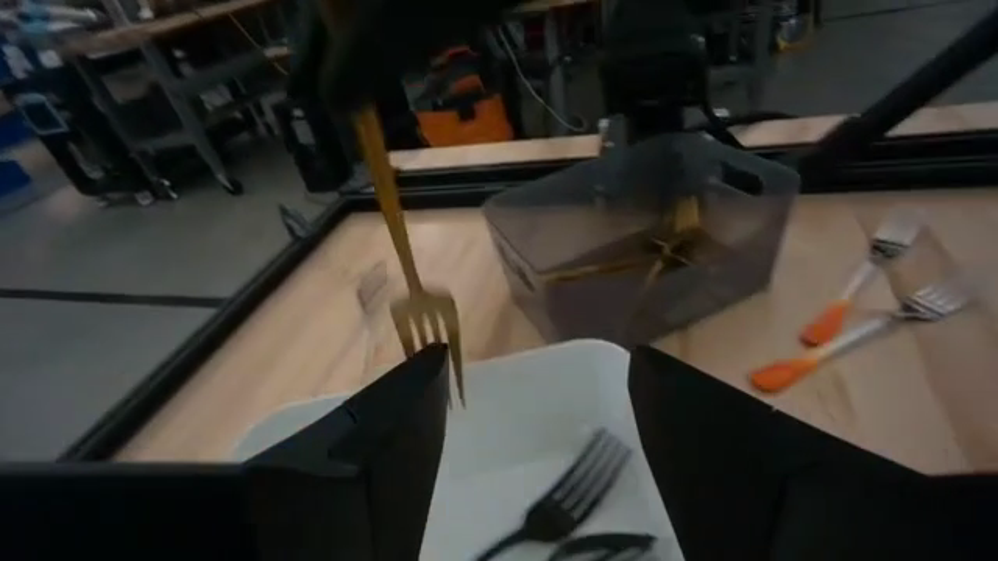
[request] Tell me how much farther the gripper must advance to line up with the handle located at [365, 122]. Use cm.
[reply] about 5.0cm
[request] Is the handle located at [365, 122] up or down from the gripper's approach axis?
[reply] up
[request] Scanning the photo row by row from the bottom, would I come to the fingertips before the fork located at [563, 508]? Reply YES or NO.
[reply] NO
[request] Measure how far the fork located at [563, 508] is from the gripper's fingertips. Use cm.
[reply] about 17.8cm
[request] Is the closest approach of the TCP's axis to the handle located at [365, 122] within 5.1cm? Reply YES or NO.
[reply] NO
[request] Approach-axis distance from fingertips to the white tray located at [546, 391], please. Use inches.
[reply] about 5.2in
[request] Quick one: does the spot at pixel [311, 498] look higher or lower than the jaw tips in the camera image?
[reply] lower
